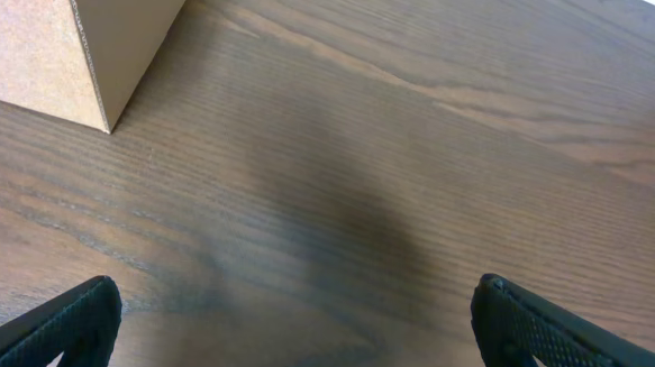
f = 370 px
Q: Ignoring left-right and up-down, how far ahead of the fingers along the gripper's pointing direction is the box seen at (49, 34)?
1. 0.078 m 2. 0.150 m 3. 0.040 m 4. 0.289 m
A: 1. 0.078 m
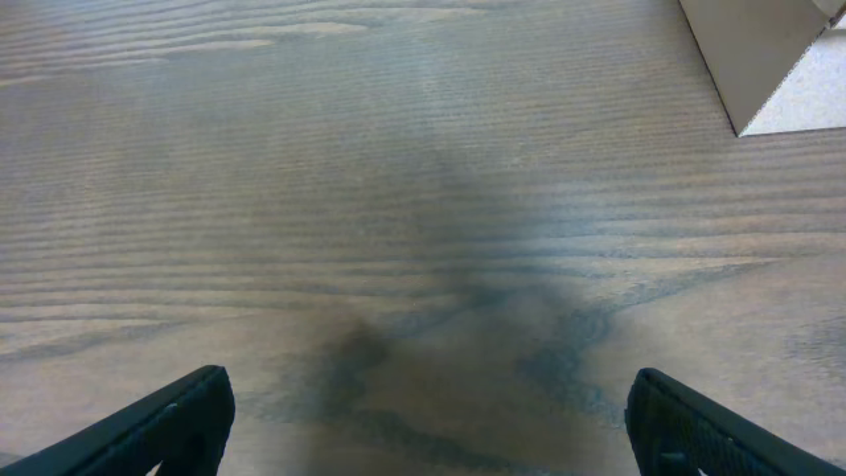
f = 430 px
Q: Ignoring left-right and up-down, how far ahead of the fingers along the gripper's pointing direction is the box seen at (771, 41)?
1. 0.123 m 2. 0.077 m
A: 1. 0.123 m
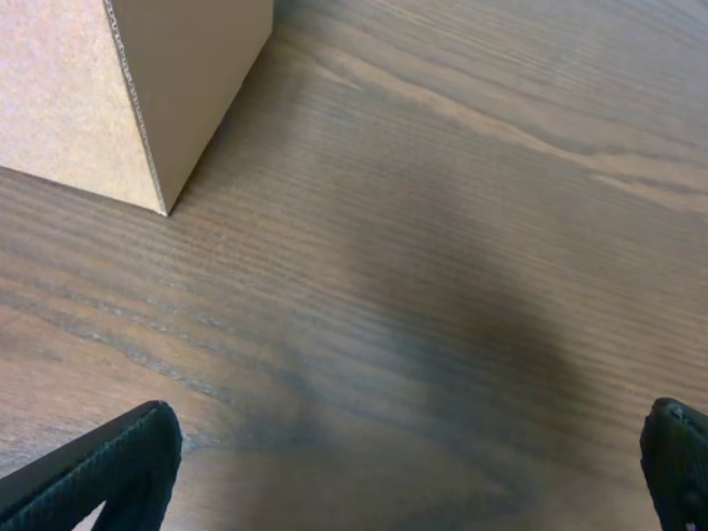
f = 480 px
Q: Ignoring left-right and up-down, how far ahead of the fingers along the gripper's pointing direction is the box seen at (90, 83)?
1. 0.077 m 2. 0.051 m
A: 1. 0.077 m
